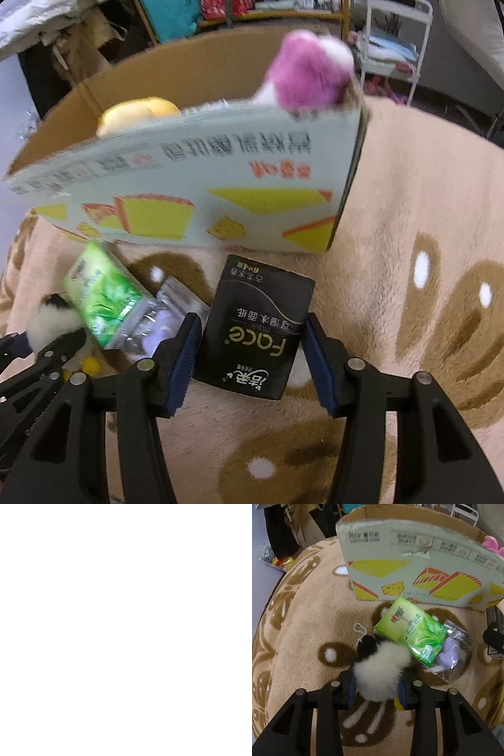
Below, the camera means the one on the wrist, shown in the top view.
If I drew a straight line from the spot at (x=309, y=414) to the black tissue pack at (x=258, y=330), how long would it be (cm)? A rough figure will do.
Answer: Just about 8 cm.
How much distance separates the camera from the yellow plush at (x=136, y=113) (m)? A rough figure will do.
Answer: I'd say 0.13 m.
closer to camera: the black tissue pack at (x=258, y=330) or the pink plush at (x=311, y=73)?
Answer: I'd say the pink plush.
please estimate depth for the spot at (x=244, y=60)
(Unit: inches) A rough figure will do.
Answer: I'd estimate 6 in.
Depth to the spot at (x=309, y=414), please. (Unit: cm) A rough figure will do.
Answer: Depth: 13 cm.
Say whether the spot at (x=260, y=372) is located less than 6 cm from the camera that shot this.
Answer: no
